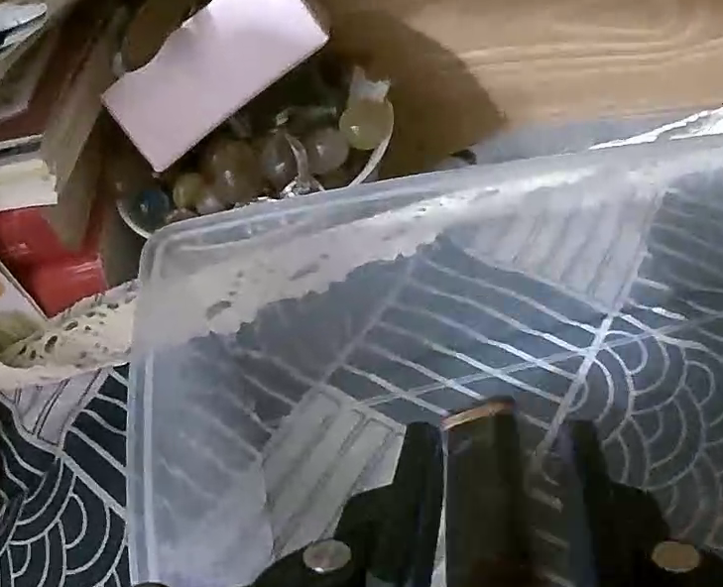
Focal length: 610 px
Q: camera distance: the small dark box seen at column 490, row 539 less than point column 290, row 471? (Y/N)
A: Y
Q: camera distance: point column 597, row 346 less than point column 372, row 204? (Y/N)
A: N
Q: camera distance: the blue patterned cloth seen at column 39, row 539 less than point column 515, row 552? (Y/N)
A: N
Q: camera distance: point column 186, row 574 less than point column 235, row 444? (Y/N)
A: Y
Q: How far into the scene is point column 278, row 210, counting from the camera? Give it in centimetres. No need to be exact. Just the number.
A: 14
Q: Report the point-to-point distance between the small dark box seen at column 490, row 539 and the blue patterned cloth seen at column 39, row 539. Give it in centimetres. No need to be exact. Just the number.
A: 15
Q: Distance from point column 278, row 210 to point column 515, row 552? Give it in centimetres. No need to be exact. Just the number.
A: 9
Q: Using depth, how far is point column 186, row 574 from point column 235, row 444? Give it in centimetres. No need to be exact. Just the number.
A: 8
